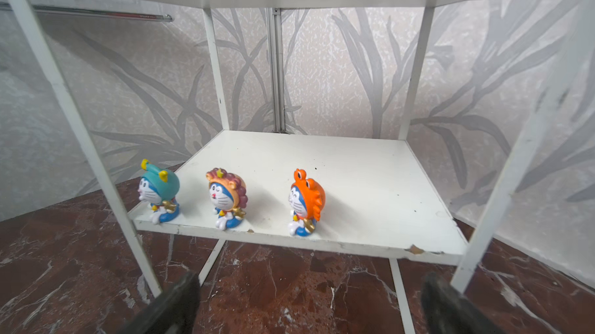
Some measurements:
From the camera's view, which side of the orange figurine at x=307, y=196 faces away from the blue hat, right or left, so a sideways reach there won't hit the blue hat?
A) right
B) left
A

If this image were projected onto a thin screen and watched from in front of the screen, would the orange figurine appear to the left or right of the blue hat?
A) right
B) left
A

